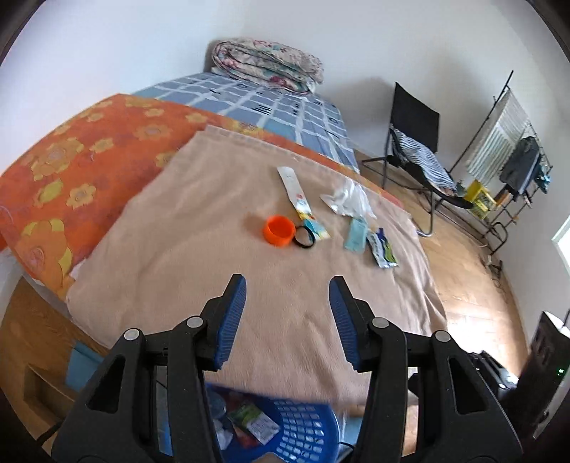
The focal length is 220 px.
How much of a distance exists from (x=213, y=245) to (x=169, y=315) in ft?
0.393

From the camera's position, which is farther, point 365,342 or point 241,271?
point 241,271

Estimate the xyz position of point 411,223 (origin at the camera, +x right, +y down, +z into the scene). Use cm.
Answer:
(37.9, -0.4, 58.9)

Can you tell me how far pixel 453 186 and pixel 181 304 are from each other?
1568 millimetres

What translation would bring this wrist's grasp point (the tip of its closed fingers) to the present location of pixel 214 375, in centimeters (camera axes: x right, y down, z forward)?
(-8.0, 13.5, 6.5)

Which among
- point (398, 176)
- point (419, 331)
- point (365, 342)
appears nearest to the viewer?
point (365, 342)

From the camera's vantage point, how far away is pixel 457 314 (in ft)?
2.974

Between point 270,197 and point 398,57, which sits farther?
point 398,57

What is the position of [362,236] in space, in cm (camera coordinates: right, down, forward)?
(15.4, 2.3, 42.5)

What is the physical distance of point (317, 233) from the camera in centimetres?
37.2

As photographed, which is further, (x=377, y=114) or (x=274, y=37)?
(x=377, y=114)

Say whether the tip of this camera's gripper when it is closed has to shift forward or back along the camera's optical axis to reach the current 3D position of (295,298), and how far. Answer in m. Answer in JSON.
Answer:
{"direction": "forward", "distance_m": 0.164}

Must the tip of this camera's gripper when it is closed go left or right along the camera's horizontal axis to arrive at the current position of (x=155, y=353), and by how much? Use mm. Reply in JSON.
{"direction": "left", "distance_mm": 48}

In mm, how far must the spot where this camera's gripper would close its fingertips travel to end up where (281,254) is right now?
207

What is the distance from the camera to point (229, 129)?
577 mm

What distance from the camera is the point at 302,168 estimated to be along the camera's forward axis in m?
0.529

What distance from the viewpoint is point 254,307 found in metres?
0.266

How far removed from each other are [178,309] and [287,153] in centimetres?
45.4

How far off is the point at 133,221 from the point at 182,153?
20.2cm

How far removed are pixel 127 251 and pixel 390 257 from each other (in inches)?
18.68

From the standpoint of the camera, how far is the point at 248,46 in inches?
39.72

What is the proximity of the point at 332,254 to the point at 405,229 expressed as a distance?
1.031ft

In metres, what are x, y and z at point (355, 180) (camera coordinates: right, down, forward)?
(0.224, -0.145, 0.673)

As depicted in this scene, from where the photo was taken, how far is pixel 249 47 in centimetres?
101.3

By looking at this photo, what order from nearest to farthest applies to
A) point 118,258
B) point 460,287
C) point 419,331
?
point 118,258, point 419,331, point 460,287

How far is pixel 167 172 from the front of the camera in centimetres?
35.8

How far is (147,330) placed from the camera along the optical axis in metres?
0.193
